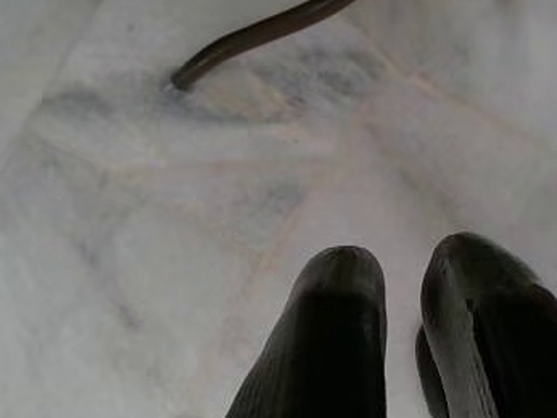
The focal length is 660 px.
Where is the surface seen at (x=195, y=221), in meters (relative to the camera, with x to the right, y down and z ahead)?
(-0.087, 0.013, 0.724)

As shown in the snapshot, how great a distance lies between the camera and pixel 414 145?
685 millimetres

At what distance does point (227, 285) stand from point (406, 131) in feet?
0.822

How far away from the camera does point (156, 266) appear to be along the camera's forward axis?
726 millimetres

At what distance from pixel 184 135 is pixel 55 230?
178 millimetres

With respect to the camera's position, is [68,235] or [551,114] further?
[68,235]

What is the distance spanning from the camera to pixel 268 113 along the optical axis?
72.3cm

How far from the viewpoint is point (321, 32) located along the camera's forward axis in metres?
0.723

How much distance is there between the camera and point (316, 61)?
2.361ft

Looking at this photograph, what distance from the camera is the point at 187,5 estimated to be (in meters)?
0.769

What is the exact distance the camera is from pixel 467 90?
26.86 inches

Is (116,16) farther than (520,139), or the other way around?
(116,16)

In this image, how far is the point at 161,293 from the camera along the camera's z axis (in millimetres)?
721

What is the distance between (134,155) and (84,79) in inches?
4.53

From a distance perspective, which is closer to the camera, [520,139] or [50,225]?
[520,139]

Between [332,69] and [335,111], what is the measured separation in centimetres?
4.7

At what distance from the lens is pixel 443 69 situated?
69.0cm

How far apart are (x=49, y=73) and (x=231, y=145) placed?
0.805 feet

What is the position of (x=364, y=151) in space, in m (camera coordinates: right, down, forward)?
(0.092, -0.061, 0.694)

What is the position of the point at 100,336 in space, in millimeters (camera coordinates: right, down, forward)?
(-189, 138, 729)

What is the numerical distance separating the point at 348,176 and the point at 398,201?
6.0 centimetres
